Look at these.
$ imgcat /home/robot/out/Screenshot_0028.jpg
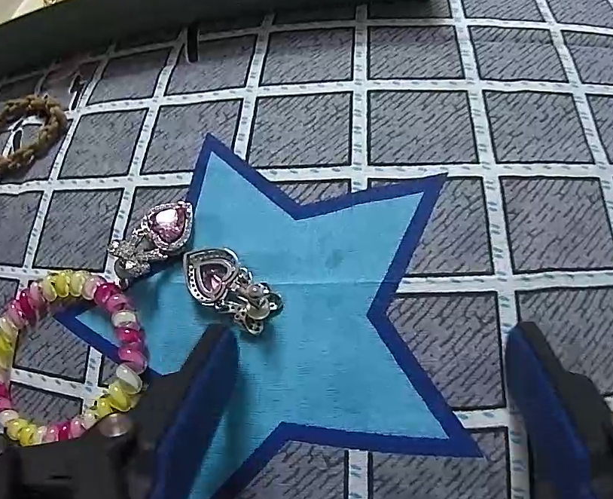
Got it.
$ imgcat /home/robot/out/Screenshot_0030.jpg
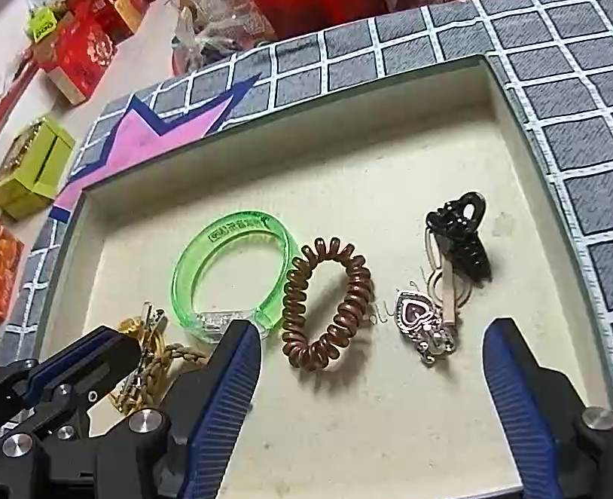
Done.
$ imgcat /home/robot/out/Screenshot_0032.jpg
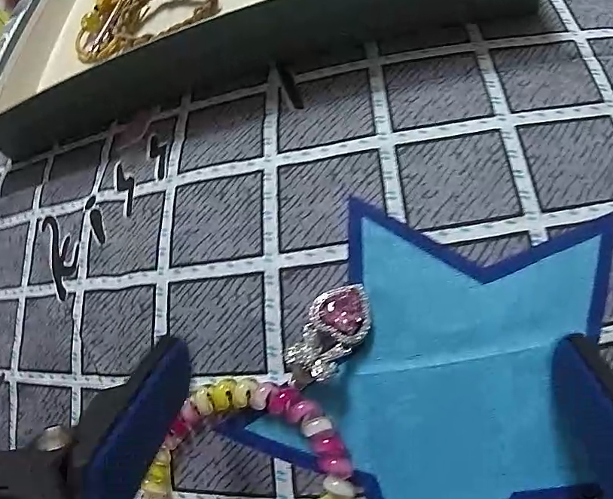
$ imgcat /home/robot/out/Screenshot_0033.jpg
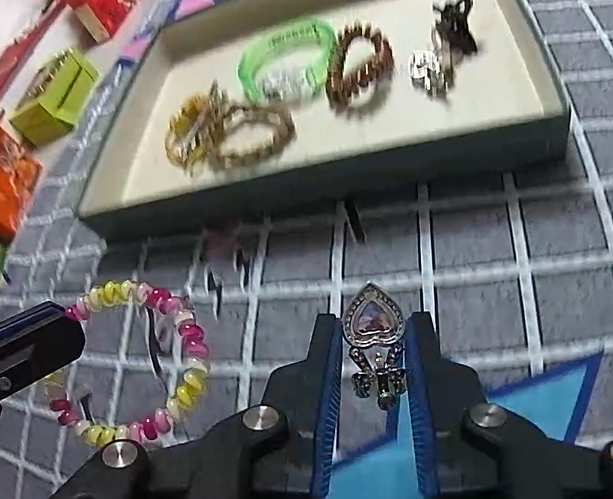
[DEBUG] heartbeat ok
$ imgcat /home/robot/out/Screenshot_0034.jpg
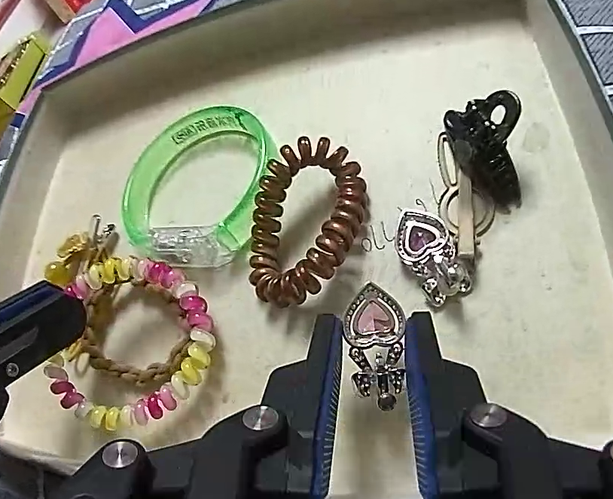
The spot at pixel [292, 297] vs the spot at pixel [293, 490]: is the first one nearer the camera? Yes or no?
No
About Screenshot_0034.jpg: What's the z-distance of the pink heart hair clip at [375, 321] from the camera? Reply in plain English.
I'd estimate 13.6 cm.
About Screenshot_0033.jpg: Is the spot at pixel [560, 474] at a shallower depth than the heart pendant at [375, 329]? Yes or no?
Yes
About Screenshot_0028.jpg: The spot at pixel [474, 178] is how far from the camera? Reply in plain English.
14.2 cm or so.
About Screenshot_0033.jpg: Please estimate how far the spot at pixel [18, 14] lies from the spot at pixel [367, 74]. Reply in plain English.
Around 251.3 cm, point to point.
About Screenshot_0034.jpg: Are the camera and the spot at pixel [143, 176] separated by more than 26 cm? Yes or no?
No
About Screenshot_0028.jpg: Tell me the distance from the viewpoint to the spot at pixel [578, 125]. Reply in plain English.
Roughly 14.5 cm from the viewpoint.
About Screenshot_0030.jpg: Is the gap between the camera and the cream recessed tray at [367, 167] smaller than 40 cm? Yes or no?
Yes
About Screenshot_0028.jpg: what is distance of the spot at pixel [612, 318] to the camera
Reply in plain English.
Its depth is about 11.5 cm.
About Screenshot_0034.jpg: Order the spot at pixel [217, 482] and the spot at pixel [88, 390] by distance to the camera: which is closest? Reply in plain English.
Pretty sure it's the spot at pixel [217, 482].
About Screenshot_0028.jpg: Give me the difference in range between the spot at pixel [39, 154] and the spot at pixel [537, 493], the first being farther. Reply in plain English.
Close to 8.4 cm.
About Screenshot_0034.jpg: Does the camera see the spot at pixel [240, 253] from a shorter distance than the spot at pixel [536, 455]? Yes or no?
No
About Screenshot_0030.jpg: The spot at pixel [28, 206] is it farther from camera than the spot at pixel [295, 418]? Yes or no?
Yes
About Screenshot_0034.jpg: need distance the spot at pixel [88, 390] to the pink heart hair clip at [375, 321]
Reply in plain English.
It comes to 13.4 cm.
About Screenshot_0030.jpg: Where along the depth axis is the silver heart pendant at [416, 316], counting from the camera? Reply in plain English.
About 19.5 cm from the camera.
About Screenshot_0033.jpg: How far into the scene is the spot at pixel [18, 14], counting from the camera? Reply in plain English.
Around 186.3 cm.
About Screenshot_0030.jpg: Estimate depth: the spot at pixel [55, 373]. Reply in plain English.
About 18.0 cm from the camera.
